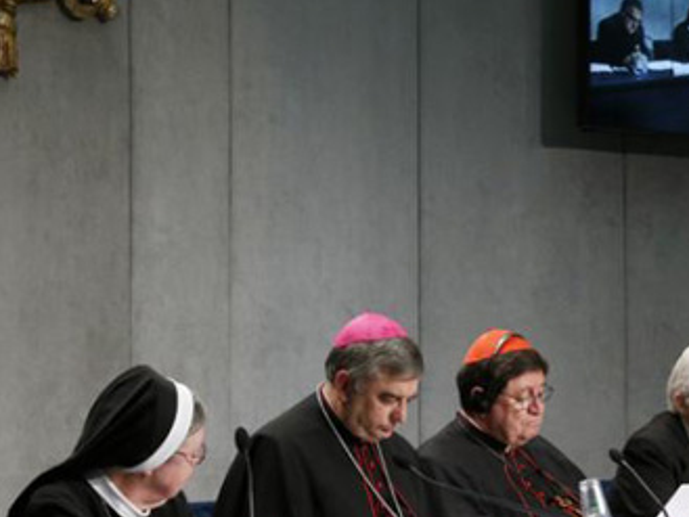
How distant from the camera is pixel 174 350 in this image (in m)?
6.57

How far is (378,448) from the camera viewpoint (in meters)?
5.15

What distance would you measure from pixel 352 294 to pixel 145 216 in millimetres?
911

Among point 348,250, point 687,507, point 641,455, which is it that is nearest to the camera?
point 687,507

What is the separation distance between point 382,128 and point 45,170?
143 centimetres

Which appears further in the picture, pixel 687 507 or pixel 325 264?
pixel 325 264

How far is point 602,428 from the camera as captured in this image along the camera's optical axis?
314 inches

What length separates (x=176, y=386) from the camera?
13.8ft

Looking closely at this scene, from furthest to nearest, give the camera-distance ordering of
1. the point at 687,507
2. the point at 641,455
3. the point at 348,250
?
1. the point at 348,250
2. the point at 641,455
3. the point at 687,507

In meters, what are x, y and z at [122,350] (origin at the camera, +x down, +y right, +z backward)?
(0.28, -0.66, -6.42)

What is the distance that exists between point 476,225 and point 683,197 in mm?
1195

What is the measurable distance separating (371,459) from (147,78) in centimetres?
184

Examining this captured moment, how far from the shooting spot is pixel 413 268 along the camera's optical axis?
7324mm

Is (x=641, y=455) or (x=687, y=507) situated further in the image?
(x=641, y=455)

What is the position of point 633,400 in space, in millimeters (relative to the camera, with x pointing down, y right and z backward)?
(540, 1097, -8118)

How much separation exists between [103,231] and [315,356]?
95 centimetres

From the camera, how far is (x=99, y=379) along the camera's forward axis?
6373 millimetres

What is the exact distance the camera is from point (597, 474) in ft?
26.0

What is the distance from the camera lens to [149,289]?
6.50m

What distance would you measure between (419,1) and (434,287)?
99 centimetres

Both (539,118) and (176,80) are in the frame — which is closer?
(176,80)

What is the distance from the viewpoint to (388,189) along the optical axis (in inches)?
286

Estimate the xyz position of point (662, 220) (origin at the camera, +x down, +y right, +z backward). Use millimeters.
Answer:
(-146, 1236, -8288)
